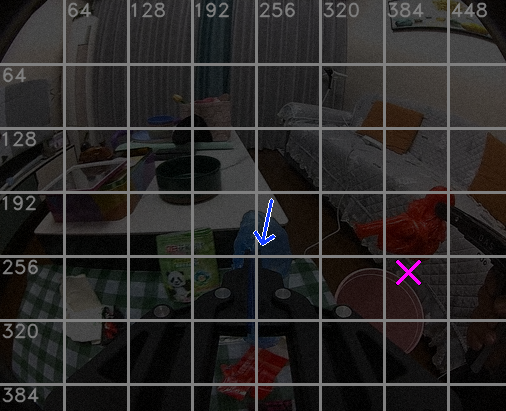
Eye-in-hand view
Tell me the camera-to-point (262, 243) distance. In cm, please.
13.3
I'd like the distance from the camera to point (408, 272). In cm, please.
51.3
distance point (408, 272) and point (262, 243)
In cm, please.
71.0
